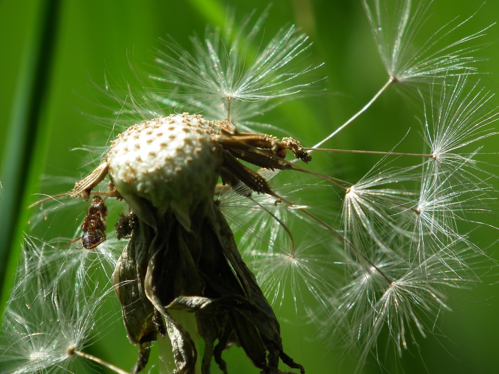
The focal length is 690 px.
What is the Euclidean distance between the dandelion seed at <234, 76> and the small brown insect at <94, 224>?
16 millimetres
Please tell me the depth of the dandelion seed at <234, 76> as seen from the camera.
50 millimetres
